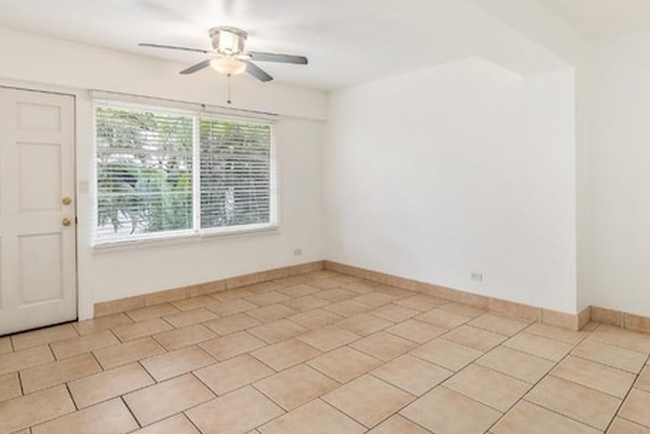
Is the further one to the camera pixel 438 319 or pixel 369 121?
pixel 369 121

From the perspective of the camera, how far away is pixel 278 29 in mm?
3151

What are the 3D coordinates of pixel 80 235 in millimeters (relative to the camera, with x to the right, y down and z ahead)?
(-2287, 157, 3856)

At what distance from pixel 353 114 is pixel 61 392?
4.10 meters

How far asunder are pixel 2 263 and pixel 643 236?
5.45m

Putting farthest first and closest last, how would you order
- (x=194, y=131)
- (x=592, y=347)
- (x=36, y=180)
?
(x=194, y=131) > (x=36, y=180) > (x=592, y=347)

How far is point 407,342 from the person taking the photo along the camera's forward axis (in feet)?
10.6

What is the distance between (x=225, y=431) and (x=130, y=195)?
2.80m

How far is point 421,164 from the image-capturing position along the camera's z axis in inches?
175

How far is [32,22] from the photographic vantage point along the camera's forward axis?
10.3ft

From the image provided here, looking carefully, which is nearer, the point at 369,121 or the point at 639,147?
the point at 639,147

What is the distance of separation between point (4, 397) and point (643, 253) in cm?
475

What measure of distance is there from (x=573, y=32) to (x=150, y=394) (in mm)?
4116

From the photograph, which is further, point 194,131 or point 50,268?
point 194,131

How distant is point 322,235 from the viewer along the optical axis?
579 centimetres

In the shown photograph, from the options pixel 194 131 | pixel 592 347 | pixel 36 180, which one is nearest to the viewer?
pixel 592 347

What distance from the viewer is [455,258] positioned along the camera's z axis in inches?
166

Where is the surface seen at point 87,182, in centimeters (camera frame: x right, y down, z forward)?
(-224, -34, 386)

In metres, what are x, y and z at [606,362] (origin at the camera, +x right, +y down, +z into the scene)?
(2.02, 1.03, 2.79)

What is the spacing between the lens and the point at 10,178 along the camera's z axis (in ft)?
11.5

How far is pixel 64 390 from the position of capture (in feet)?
8.65

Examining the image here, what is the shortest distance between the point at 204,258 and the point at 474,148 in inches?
128

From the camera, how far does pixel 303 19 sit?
2.96m
